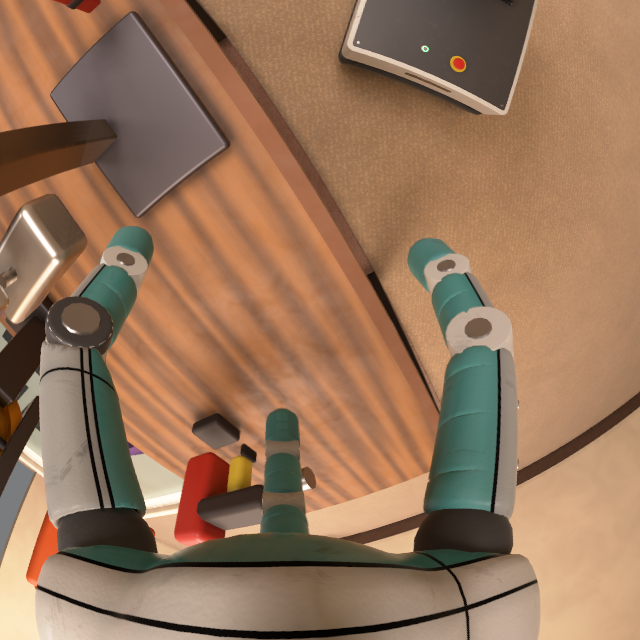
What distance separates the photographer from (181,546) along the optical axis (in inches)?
116.64

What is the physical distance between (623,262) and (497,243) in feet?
3.21

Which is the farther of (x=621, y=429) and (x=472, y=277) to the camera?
(x=621, y=429)

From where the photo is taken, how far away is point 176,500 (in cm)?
117.8

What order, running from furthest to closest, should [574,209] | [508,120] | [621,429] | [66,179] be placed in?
[621,429] > [574,209] > [508,120] > [66,179]

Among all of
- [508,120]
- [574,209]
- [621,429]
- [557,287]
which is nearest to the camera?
[508,120]

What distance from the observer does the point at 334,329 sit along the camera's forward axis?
1.253 ft

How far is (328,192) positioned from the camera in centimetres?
103.5

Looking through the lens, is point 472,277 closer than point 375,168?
Yes

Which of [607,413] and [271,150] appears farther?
[607,413]

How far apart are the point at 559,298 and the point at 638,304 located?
89.2 cm

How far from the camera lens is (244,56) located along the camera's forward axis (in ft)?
2.53

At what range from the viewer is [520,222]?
1.13 metres

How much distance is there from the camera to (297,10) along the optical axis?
2.272ft

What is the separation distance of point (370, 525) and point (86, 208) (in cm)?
324.0

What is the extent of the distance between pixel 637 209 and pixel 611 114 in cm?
56.7

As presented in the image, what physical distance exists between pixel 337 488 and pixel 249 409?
0.964ft

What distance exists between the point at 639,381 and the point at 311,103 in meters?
3.38

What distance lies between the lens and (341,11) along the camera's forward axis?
70.0 cm

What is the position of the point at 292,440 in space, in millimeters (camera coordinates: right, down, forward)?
(-14, 61, 157)

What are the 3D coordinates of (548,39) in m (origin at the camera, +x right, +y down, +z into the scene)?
(0.876, -1.075, 0.694)

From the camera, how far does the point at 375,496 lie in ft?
7.47

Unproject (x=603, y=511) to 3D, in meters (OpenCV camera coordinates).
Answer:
(2.328, 1.572, 1.624)
